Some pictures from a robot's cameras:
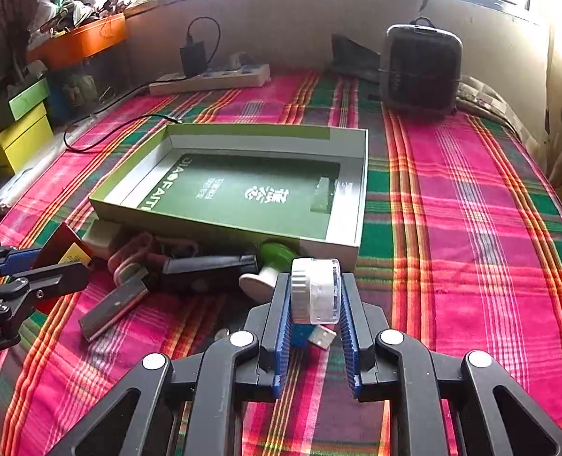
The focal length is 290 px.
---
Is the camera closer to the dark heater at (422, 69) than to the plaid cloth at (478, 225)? No.
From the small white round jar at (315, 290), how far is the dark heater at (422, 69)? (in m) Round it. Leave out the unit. 0.36
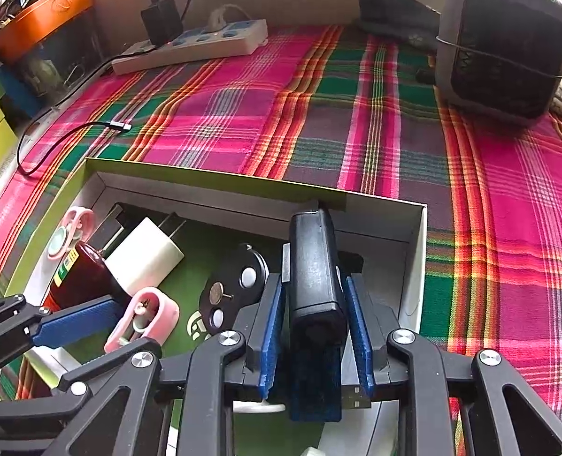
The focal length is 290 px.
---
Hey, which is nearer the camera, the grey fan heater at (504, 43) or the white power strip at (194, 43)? grey fan heater
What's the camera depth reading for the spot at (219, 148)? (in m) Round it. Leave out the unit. 0.22
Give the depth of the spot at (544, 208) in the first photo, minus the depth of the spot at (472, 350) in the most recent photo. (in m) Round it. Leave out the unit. 0.10
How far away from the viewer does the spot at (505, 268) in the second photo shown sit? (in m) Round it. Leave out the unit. 0.13
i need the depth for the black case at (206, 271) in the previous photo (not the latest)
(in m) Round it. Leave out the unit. 0.18
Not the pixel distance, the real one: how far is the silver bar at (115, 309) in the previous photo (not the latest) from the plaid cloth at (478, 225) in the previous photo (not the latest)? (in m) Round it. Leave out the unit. 0.31
